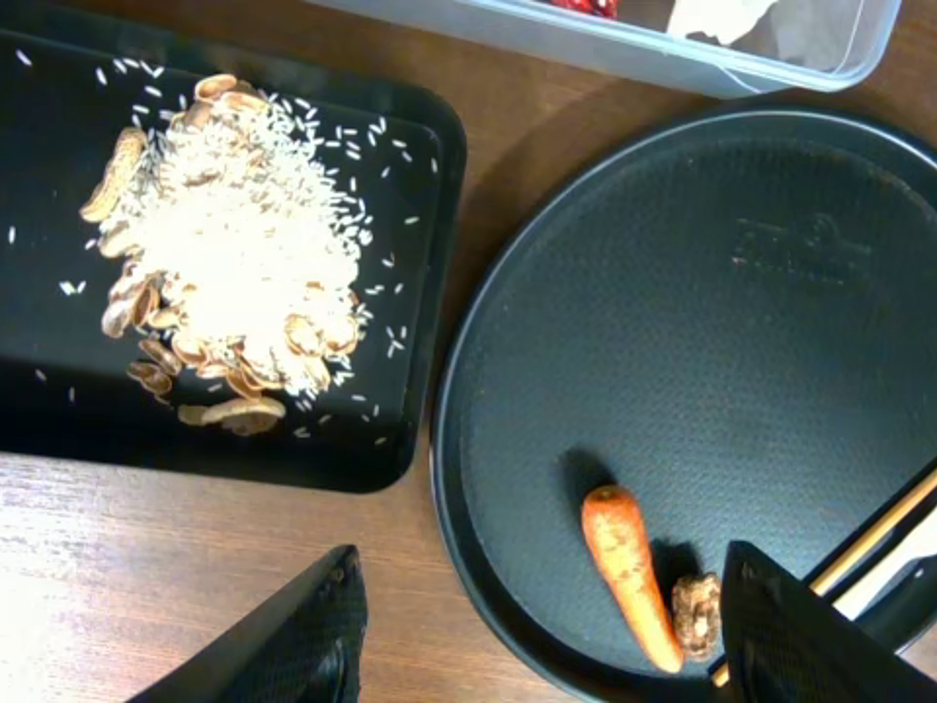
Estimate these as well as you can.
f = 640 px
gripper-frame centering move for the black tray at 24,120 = 23 centimetres left, 4 centimetres up
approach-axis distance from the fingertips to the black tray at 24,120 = 23 centimetres
